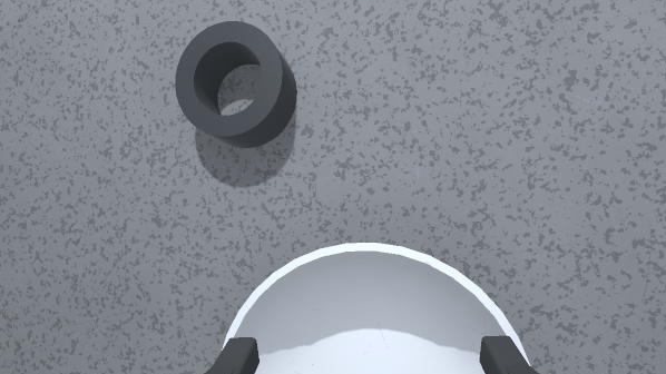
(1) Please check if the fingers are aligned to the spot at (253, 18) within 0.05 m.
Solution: No.
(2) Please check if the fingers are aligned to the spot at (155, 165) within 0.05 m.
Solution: No.
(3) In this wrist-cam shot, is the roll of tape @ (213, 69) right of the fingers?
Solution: No.
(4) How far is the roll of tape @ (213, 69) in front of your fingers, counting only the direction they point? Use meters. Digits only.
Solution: 0.083
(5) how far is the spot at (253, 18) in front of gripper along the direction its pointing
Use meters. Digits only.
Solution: 0.099
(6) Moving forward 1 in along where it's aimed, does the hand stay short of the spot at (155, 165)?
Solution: Yes.
